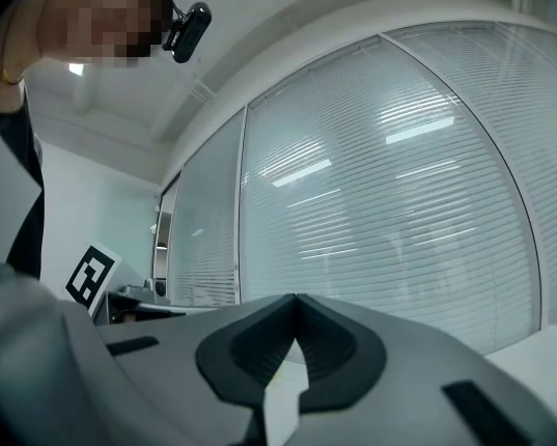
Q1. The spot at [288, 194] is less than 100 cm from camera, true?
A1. Yes.

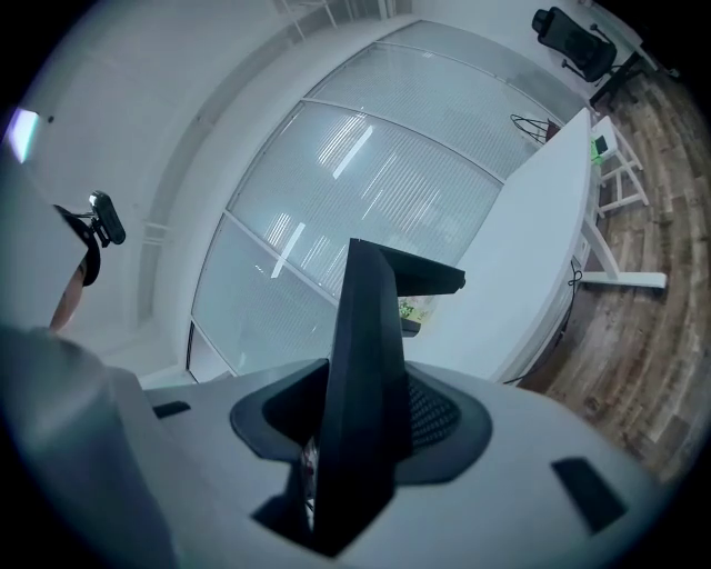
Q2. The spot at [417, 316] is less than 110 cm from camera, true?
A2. Yes.

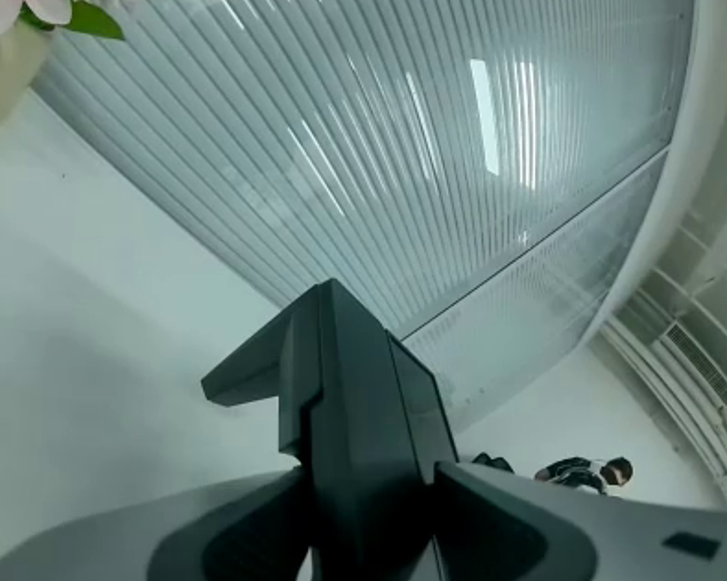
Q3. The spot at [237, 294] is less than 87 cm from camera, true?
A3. Yes.

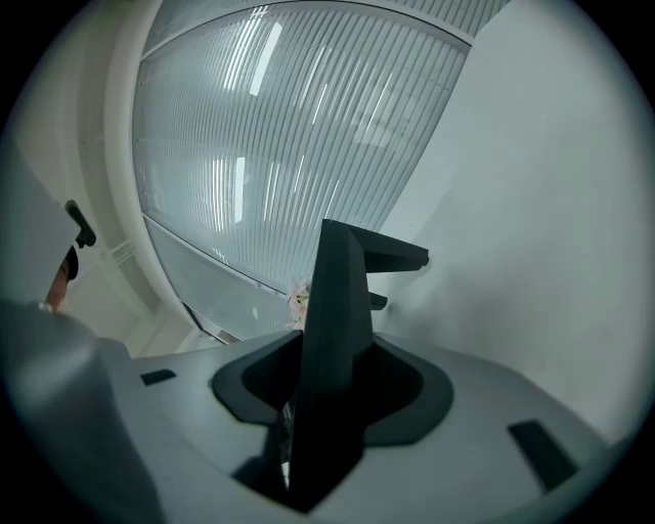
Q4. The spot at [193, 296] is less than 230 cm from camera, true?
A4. Yes.

